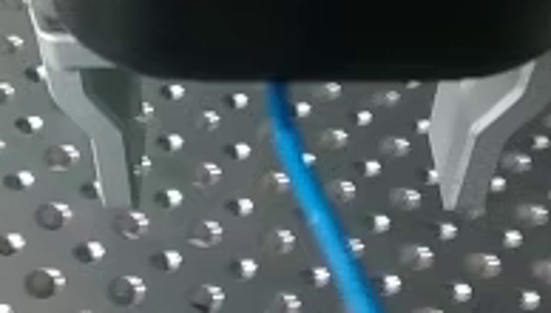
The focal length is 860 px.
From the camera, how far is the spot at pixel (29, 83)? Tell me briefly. Its depth is about 9.8 in.
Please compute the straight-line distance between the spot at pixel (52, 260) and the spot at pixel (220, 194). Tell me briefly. About 2.0 in apart.
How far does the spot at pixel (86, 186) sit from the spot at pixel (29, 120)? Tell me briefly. Roughly 1.1 in.
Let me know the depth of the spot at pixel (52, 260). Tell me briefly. About 8.4 in.
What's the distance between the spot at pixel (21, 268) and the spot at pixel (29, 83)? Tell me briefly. Roughly 2.5 in in a straight line.
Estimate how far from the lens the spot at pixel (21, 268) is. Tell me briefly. 8.3 in or so.
